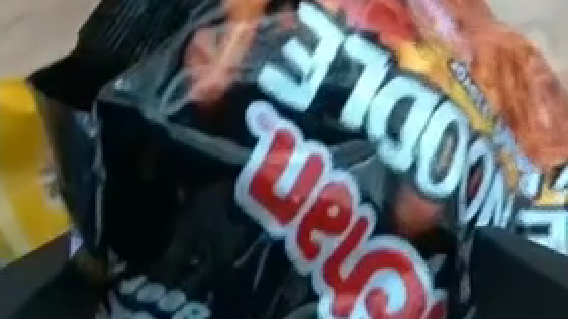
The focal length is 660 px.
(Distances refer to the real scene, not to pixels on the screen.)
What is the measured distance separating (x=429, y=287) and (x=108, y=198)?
0.048m

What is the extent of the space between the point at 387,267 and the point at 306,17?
0.036 m

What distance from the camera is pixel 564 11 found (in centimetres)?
20.8

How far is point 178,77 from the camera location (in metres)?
0.082

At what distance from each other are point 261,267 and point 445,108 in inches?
1.41

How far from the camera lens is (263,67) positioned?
0.274ft

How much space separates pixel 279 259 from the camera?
8.7cm

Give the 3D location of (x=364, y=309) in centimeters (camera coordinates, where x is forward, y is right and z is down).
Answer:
(9.2, 1.1, 2.1)

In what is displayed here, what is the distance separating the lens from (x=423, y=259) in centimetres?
9.6

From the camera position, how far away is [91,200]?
0.281 ft

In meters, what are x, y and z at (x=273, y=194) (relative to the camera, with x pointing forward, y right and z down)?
(0.084, -0.001, 0.004)

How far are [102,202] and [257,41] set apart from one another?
0.097 ft

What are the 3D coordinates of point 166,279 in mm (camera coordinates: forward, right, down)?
(88, -16, 16)

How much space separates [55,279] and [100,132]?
2.0 centimetres

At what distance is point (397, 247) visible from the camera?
0.308ft

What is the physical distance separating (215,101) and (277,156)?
1.1cm

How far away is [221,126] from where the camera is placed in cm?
8.1

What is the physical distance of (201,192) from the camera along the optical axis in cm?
8.3
